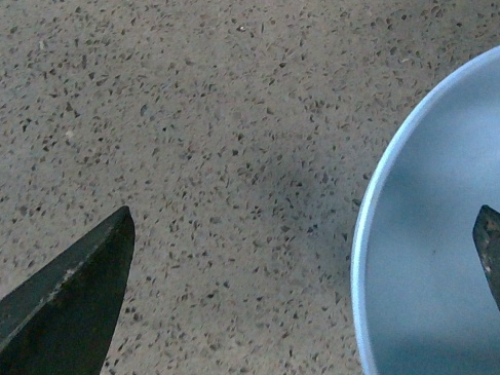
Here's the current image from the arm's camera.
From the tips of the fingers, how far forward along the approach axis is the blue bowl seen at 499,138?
The blue bowl seen at 499,138: 5.2 centimetres.
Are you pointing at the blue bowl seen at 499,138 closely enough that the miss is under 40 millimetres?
no
